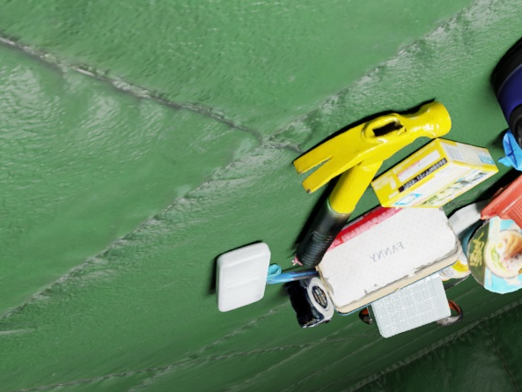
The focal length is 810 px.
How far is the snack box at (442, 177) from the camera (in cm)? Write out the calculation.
Opposite edges: (382, 206), (479, 146)
Real span ≈ 12.0 cm
Apparent span = sqrt((479 - 382)^2 + (206 - 146)^2) = 114 px
Distance from the camera = focal length * real span / apparent span = 810 * 12.0 / 114 = 85.3 cm
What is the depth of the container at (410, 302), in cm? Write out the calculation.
Opposite edges: (373, 318), (445, 293)
Real span ≈ 11.8 cm
Apparent span = sqrt((445 - 373)^2 + (318 - 293)^2) = 76 px
Distance from the camera = focal length * real span / apparent span = 810 * 11.8 / 76 = 125.8 cm
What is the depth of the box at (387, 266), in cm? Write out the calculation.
Opposite edges: (322, 278), (448, 219)
Real span ≈ 16.7 cm
Apparent span = sqrt((448 - 322)^2 + (278 - 219)^2) = 139 px
Distance from the camera = focal length * real span / apparent span = 810 * 16.7 / 139 = 97.3 cm
